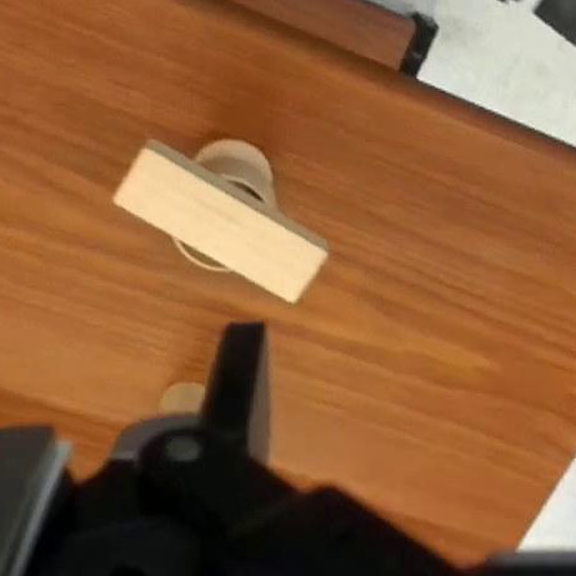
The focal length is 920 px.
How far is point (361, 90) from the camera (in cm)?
45.6
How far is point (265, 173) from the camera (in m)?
0.446
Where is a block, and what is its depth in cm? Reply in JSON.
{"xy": [220, 221], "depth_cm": 38.6}
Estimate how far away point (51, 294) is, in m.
0.492
